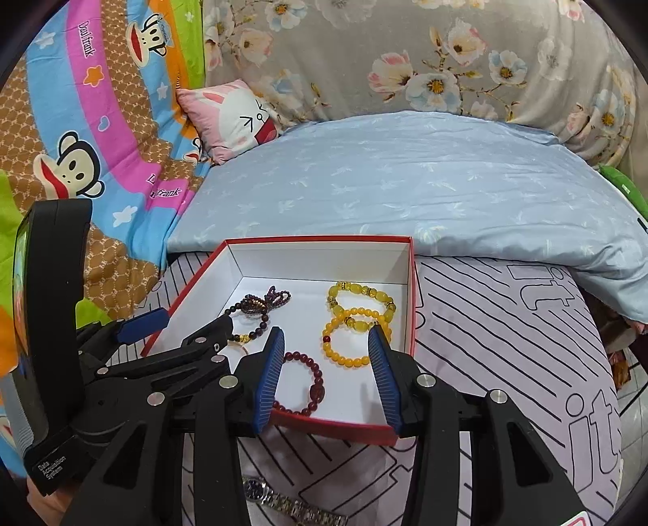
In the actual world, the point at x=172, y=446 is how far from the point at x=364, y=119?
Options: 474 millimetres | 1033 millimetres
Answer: 1033 millimetres
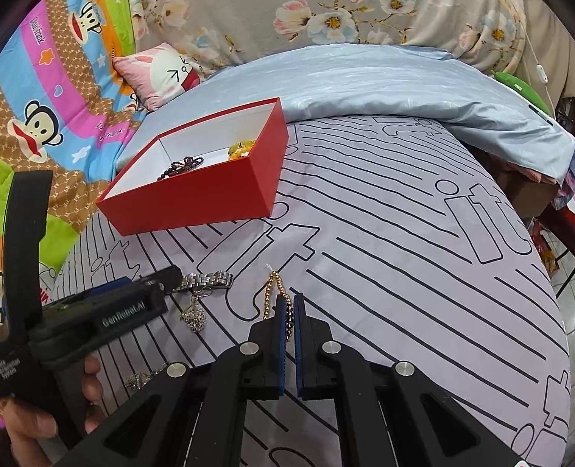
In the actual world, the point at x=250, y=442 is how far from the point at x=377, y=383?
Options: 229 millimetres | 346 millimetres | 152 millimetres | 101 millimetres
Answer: 101 millimetres
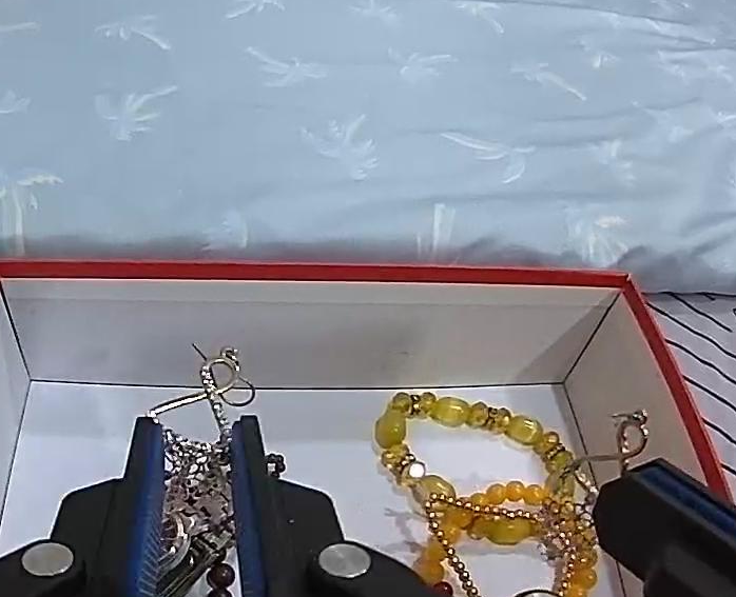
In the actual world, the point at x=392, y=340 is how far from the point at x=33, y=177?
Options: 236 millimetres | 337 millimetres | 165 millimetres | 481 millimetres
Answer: 165 millimetres
